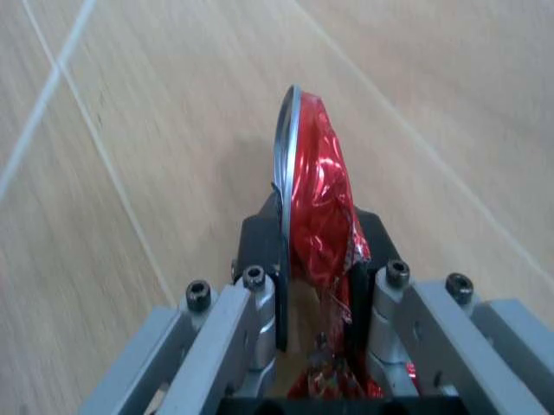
- Is the red foil wrapper at (316, 194) out past 59 mm from the camera?
(a) Yes
(b) No
- (a)
- the depth at point (307, 66)?
(a) 90 mm
(b) 196 mm
- (b)
- How far is point (223, 94) located from the red foil wrapper at (316, 194)?
(a) 51 mm
(b) 226 mm
(c) 107 mm
(d) 476 mm
- (c)
- Not the pixel distance, the real one: how far is point (307, 66) from point (213, 187)?
(a) 93 mm
(b) 197 mm
- (a)
